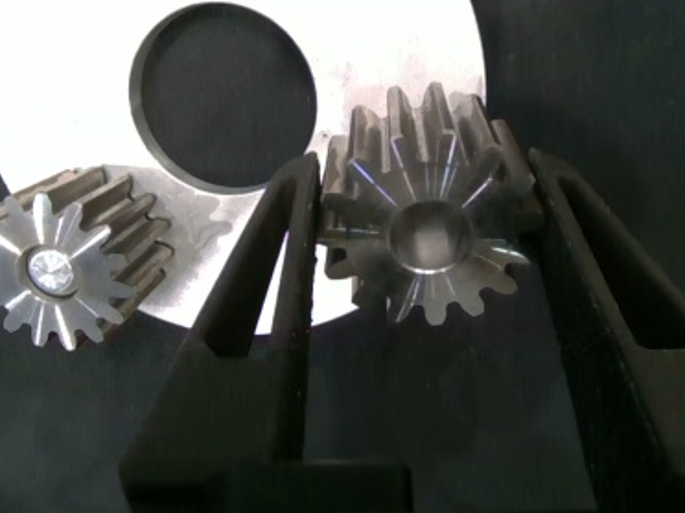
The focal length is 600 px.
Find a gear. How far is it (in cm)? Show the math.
Position in the image: (70, 245)
Opposite edges: (38, 185), (108, 331)
Size in pixels = √((108 − 38)² + (331 − 185)²) = 162 px
Real size ≈ 3.9 cm
Depth = focal length × real size / size in pixels = 600 × 3.9 / 162 = 14.4 cm
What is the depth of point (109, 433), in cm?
19.8
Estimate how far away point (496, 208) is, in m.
0.10
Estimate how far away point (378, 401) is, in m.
0.19
